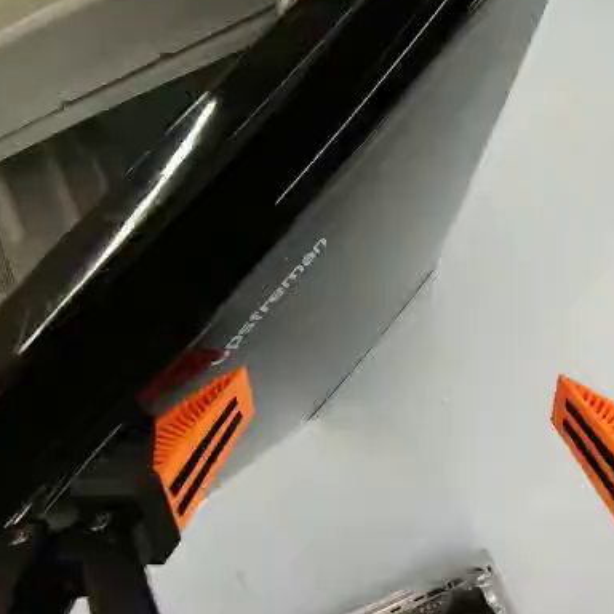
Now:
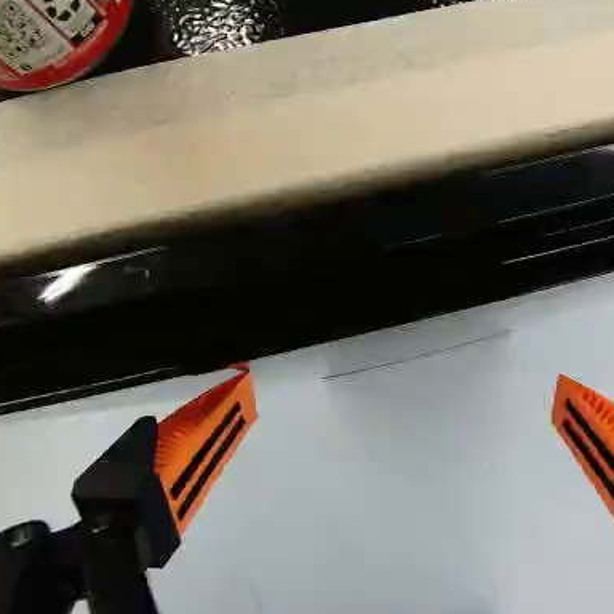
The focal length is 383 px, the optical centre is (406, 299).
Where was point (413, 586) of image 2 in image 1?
[388, 526]
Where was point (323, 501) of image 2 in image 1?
[286, 469]
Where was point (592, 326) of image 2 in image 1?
[513, 247]
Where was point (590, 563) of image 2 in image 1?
[551, 468]
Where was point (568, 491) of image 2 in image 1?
[518, 406]
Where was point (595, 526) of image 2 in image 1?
[550, 433]
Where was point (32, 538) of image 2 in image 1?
on the gripper
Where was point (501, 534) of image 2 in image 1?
[462, 460]
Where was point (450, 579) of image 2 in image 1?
[421, 512]
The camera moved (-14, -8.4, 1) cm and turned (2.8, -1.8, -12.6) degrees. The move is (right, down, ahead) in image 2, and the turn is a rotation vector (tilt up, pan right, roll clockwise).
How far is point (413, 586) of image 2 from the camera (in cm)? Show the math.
In image 1: (388, 526)
Lens distortion: small
Corrected for the turn = (388, 526) rotated by (-2.8, 1.8, 12.6) degrees = (347, 543)
Shift in x = 347 − 413 = -66 px
Pixels from centre = 347 − 406 = -59 px
Depth = (focal length × move right − pixels from centre × move ahead) ÷ shift = (383 × (-14) − (-59) × 1) ÷ (-66) = (-5362 − (-59)) ÷ (-66) = -5303 ÷ (-66) = 80.3 cm
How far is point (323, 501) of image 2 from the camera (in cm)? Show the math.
In image 1: (286, 469)
Lens distortion: small
Corrected for the turn = (286, 469) rotated by (-2.8, 1.8, 12.6) degrees = (260, 460)
Shift in x = 260 − 323 = -63 px
Pixels from centre = 260 − 406 = -146 px
Depth = (focal length × move right − pixels from centre × move ahead) ÷ shift = (383 × (-14) − (-146) × 1) ÷ (-63) = (-5362 − (-146)) ÷ (-63) = -5216 ÷ (-63) = 82.8 cm
